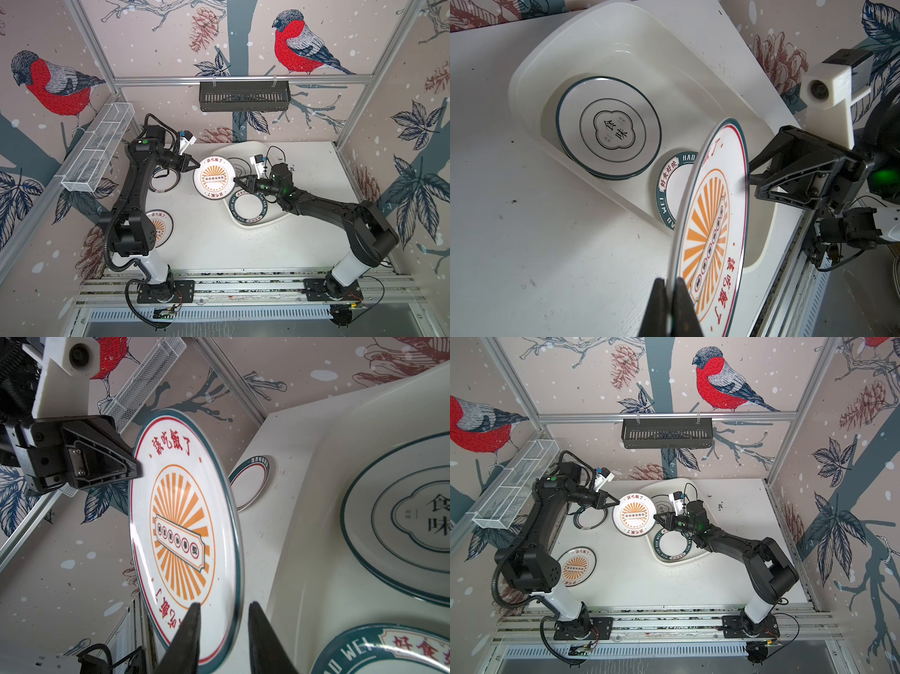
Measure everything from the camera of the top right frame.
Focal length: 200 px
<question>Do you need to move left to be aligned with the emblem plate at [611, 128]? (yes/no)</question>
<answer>Yes</answer>
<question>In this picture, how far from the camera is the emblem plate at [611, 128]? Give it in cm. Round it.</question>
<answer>Around 36 centimeters</answer>
